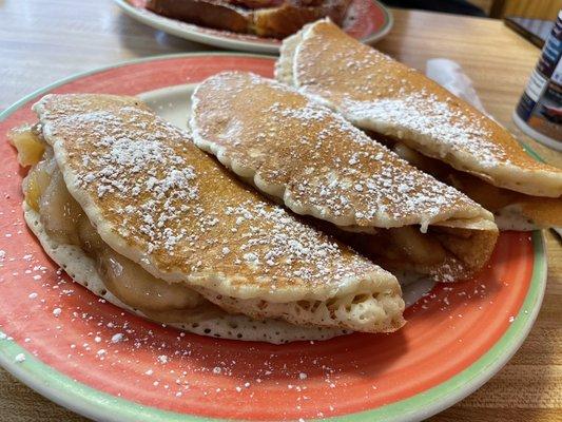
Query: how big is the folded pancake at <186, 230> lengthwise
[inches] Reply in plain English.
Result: 5.7 inches end to end.
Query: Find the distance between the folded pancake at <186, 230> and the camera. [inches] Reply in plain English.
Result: I'd say 10.9 inches.
